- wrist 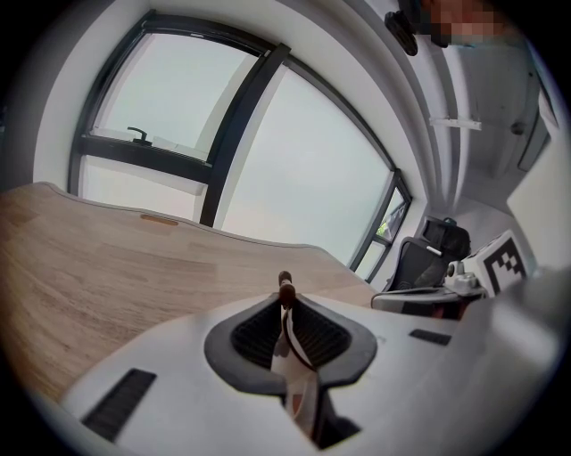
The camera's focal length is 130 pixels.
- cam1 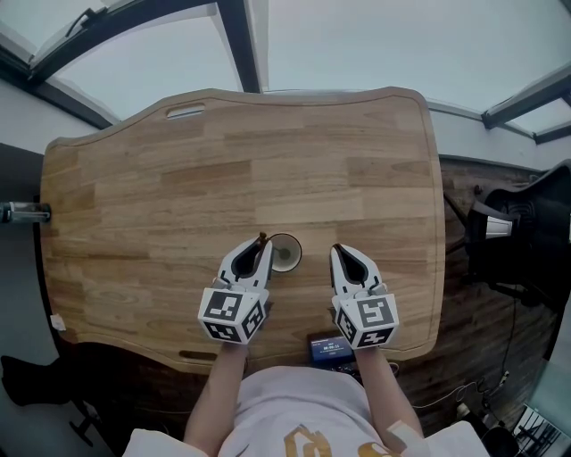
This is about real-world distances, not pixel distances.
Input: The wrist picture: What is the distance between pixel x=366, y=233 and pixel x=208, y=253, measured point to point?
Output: 169.3 centimetres
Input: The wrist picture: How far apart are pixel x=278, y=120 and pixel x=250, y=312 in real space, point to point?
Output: 93.2 centimetres
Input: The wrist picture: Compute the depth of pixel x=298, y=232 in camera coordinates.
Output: 107.2 centimetres
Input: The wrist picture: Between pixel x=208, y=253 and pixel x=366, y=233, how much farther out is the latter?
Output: 122.4 centimetres
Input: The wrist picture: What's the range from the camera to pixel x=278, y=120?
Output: 68.7 centimetres
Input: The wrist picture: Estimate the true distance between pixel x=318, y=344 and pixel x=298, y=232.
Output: 101.2 centimetres
